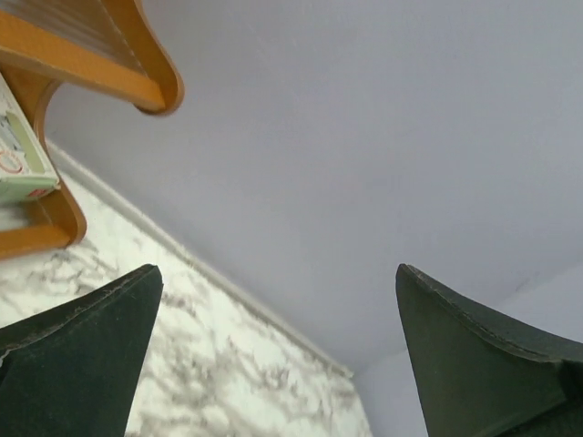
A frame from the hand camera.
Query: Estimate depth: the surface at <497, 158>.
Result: 54.3 centimeters
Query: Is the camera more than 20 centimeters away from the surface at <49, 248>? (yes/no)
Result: yes
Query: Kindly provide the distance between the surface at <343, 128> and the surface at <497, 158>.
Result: 23.8 centimeters
